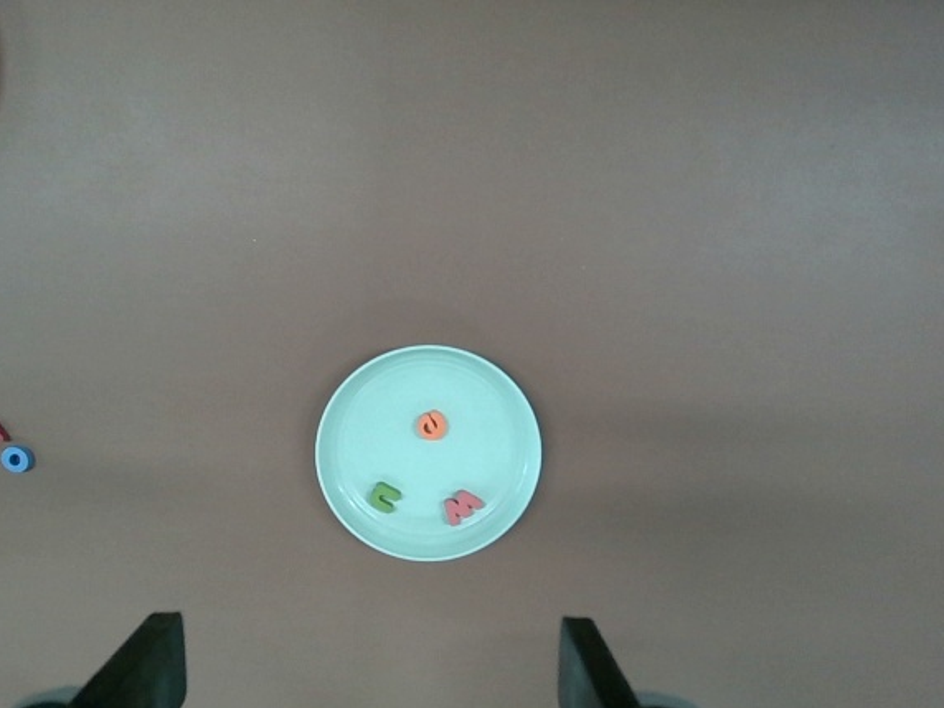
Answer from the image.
**Question:** Measure the gap from the fingertips to the green plate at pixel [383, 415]. Tell me briefly.
**Answer:** About 41.4 cm straight-line.

